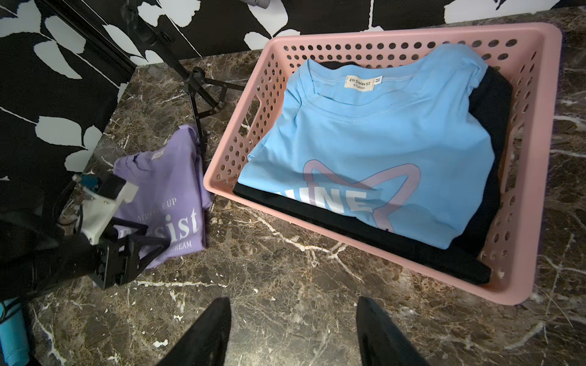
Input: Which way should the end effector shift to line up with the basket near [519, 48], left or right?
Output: From what I can see, right.
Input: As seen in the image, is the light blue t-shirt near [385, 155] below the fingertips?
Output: No.
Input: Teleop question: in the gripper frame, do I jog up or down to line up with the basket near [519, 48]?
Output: To aim directly at the basket near [519, 48], the end effector must shift, in its own frame, up.
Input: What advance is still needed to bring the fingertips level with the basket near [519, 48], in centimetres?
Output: Around 19.3 centimetres to go.
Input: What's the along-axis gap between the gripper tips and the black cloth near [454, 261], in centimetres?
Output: Around 6.8 centimetres to go.
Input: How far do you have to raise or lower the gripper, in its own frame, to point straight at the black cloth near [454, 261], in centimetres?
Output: The gripper's vertical error to the black cloth near [454, 261], expressed in its own frame, is 4.1 centimetres down.
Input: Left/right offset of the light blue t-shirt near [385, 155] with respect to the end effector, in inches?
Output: Around 4.4 inches to the right.
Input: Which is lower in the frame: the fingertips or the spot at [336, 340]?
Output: In the frame, the spot at [336, 340] appears lower than the fingertips.
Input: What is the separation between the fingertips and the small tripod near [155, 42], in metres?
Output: The fingertips are 0.376 metres from the small tripod near [155, 42].
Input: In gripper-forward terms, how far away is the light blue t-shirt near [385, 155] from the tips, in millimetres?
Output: 172 millimetres from the fingertips.
